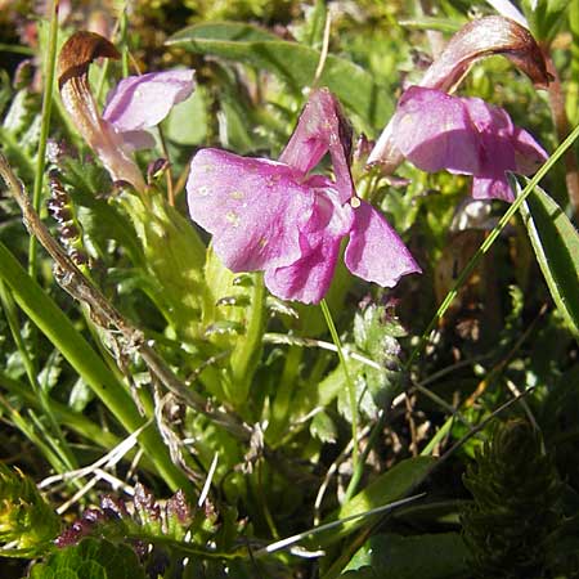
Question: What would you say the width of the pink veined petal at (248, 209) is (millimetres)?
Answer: 8 millimetres.

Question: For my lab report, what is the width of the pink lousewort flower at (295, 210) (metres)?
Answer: 0.018 metres.

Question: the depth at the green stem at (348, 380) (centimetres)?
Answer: 11.0 centimetres.

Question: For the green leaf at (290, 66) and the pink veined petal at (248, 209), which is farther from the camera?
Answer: The green leaf.

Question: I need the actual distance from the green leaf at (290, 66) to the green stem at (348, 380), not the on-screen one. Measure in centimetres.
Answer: 4.2 centimetres.

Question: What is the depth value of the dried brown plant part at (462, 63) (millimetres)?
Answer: 111 millimetres.

